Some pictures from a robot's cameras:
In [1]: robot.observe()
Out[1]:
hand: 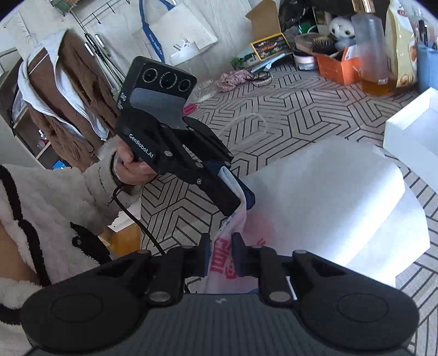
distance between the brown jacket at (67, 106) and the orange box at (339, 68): 96 centimetres
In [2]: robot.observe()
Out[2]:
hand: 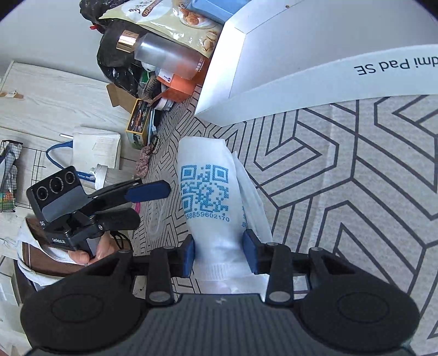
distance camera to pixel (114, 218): 16 centimetres
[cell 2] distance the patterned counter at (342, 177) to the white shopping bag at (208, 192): 9 centimetres
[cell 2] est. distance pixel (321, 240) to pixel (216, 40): 34 centimetres
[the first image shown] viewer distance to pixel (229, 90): 50 centimetres
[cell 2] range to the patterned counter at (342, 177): 12 centimetres
